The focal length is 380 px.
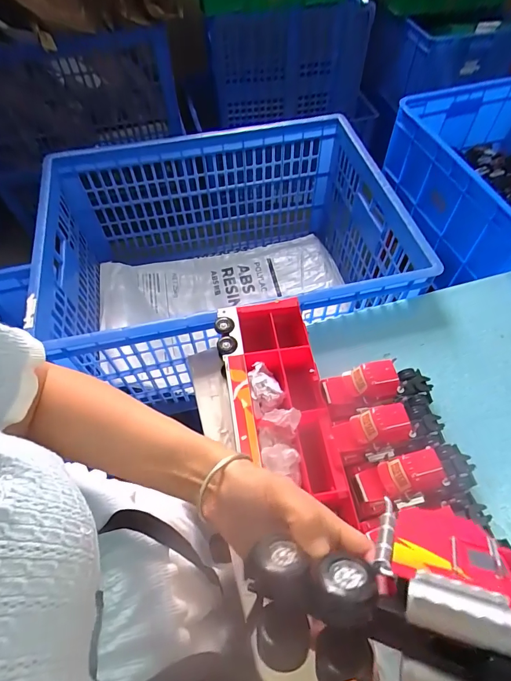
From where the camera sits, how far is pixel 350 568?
0.216 m

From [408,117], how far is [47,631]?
52.41 inches

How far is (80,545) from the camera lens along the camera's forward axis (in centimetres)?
21.2

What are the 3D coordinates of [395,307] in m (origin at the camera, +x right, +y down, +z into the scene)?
(0.305, -0.073, 0.827)

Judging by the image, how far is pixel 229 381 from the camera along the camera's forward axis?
62.1 cm

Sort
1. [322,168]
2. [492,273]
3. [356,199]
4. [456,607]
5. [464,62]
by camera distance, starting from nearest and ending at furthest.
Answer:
[456,607] → [492,273] → [356,199] → [322,168] → [464,62]

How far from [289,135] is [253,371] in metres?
0.805

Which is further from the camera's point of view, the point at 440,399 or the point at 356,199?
the point at 356,199

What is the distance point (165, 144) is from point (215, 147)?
0.143 meters

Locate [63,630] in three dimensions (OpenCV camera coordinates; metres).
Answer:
(-0.097, 0.146, 0.192)

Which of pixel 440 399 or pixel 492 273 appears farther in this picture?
pixel 492 273

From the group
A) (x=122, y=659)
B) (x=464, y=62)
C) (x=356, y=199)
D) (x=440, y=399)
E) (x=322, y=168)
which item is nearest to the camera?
(x=122, y=659)

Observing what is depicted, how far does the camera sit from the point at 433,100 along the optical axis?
1111 millimetres

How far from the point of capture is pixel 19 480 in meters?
0.199

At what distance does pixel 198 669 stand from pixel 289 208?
4.200 feet

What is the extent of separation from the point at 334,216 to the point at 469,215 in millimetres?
440

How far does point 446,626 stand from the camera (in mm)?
191

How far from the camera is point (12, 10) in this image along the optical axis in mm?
1199

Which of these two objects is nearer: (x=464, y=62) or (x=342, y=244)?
(x=342, y=244)

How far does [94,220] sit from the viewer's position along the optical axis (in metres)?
1.217

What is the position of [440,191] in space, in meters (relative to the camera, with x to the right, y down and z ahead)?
(0.504, -0.405, 1.034)

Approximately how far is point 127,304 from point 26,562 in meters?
1.145

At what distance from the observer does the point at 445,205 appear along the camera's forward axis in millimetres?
1020
